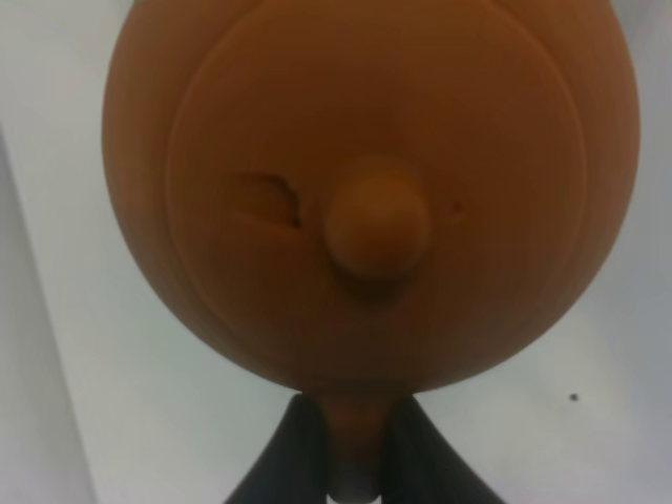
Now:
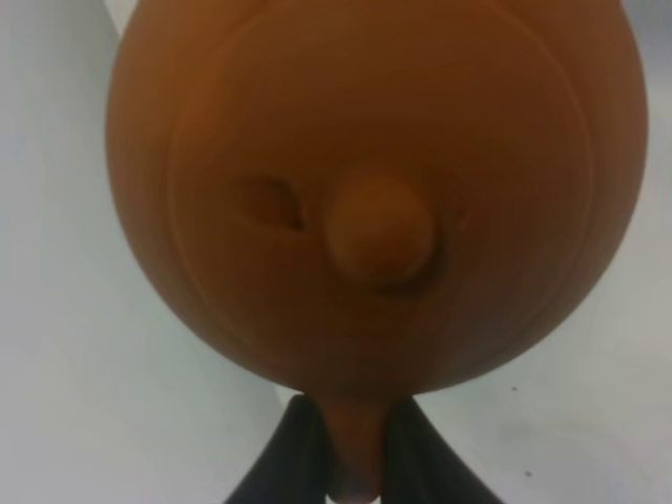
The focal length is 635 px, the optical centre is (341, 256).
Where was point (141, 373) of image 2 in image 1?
out of view
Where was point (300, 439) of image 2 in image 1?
on the gripper
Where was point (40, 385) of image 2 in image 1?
out of view
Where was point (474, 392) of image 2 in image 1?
hidden
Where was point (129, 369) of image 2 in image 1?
out of view
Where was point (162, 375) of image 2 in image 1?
out of view
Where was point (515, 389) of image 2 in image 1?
hidden
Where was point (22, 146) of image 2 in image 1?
out of view
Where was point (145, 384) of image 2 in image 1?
out of view
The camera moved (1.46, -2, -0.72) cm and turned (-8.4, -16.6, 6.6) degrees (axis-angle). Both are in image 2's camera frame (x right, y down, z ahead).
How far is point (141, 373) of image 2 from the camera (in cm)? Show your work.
Same point in image 1: out of view, so can't triangulate
Depth ≈ 34.5 cm
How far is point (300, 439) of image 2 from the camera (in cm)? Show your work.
Same point in image 1: it moves with the camera, so can't triangulate
Depth ≈ 9.9 cm
